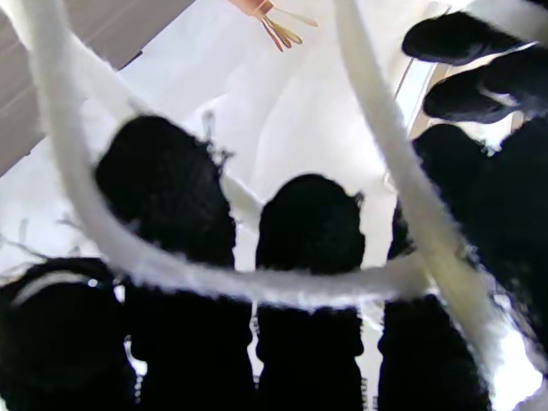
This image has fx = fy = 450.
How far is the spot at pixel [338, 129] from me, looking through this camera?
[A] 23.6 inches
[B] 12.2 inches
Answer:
[A] 23.6 inches
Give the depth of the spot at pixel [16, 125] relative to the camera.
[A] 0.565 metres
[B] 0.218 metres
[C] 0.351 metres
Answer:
[C] 0.351 metres
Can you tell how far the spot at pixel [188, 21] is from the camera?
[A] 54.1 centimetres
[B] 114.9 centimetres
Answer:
[A] 54.1 centimetres
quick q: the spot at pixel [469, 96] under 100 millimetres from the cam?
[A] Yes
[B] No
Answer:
[B] No
